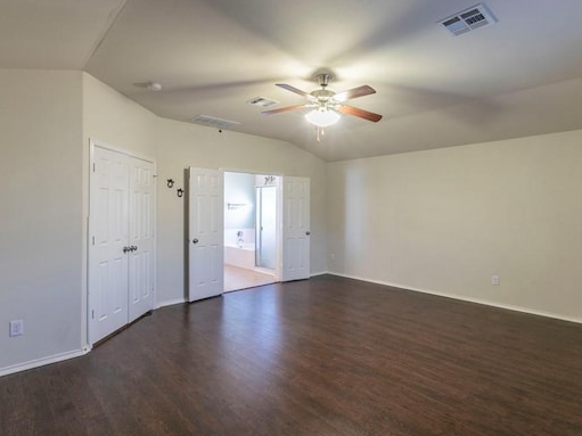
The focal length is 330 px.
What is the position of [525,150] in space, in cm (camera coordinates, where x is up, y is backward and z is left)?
(96, -442, -335)

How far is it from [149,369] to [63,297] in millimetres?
1116

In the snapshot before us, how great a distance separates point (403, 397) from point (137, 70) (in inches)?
150

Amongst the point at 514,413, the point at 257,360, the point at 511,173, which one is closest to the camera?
the point at 514,413

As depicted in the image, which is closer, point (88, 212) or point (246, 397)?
point (246, 397)

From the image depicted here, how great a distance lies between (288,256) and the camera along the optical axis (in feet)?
21.8

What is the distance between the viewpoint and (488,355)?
3203 millimetres

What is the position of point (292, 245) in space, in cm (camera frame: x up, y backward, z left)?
(-55, -667, -5)

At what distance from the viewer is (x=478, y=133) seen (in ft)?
15.2

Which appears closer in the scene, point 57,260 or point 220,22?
point 220,22

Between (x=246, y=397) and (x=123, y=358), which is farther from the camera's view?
(x=123, y=358)

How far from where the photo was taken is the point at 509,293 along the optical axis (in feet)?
15.2

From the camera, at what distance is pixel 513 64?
9.27 feet

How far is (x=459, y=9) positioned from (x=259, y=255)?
6.76 m

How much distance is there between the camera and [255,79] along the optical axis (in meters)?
3.42

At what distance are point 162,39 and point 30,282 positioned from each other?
8.16 ft

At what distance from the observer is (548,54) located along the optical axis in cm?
261

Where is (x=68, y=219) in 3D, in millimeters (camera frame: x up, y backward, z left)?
(-8, -3409, 2144)

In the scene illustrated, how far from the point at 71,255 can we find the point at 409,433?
3358 millimetres

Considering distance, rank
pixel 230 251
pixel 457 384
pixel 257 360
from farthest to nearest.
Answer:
pixel 230 251
pixel 257 360
pixel 457 384

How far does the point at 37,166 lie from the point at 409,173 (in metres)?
5.22

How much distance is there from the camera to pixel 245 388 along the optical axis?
2.77 metres

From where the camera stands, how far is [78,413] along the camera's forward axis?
100 inches
